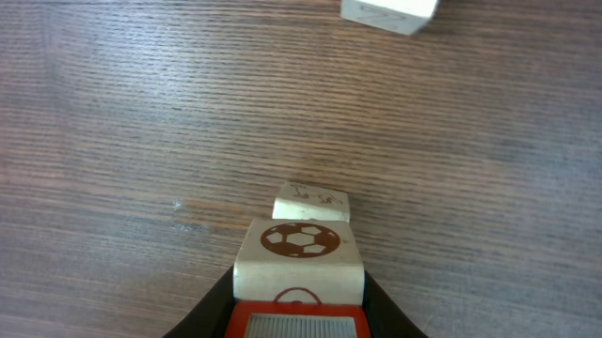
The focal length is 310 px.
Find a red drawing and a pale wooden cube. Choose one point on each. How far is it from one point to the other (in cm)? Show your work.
Red drawing: pixel (293, 239), depth ≈ 8.7 cm
Pale wooden cube: pixel (297, 264), depth ≈ 7.5 cm
Difference across the image ≈ 0.3 cm
Depth difference = 8.7 - 7.5 = 1.2 cm
Distance = sqrt(difference across the image^2 + depth difference^2) = sqrt(0.3^2 + 1.2^2) = 1.2 cm
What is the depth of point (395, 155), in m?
0.142
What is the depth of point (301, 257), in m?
0.077
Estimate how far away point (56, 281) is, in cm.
18.2
